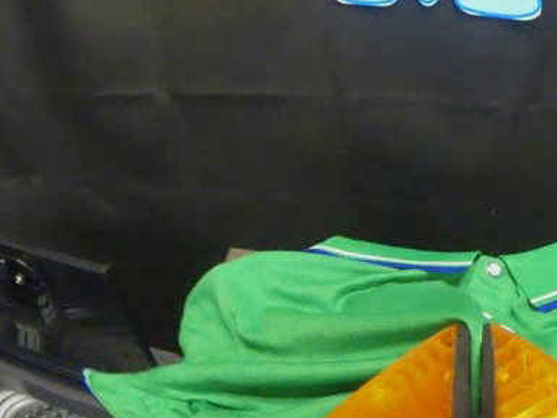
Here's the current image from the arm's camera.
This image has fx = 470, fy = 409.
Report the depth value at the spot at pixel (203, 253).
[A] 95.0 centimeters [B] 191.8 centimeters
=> A
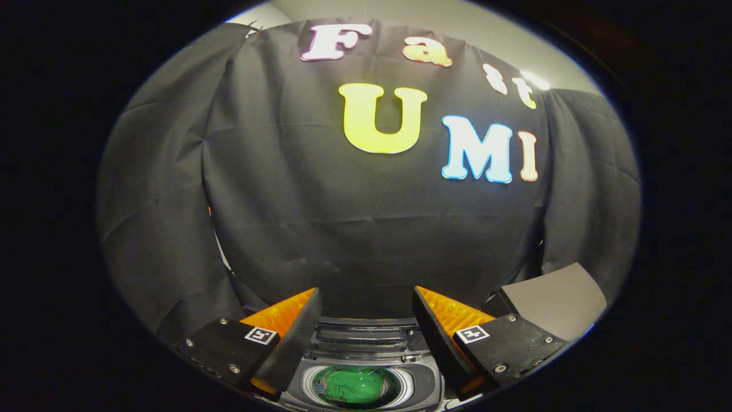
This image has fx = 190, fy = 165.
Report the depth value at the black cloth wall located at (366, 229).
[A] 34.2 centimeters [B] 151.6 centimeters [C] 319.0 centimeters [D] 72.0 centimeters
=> D
